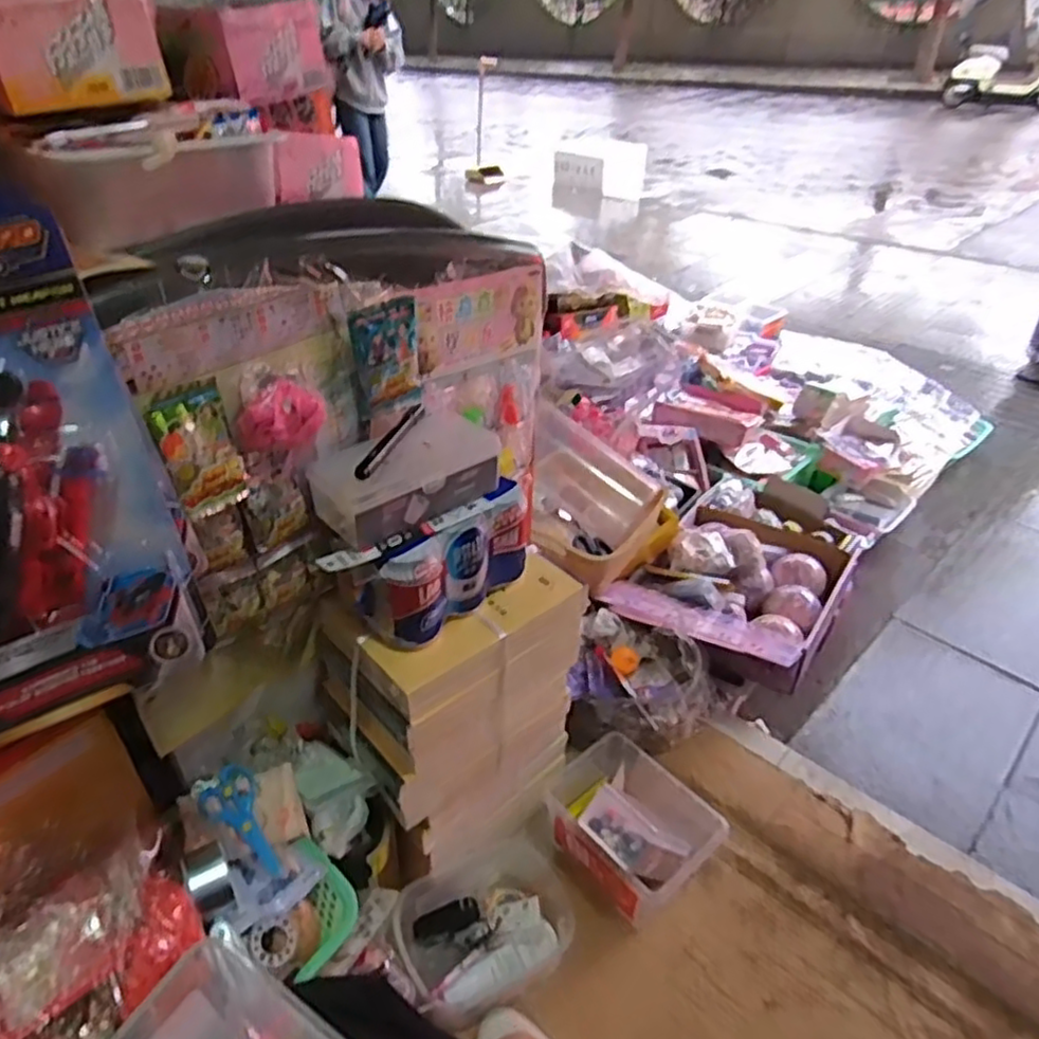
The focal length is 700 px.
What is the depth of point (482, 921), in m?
0.82
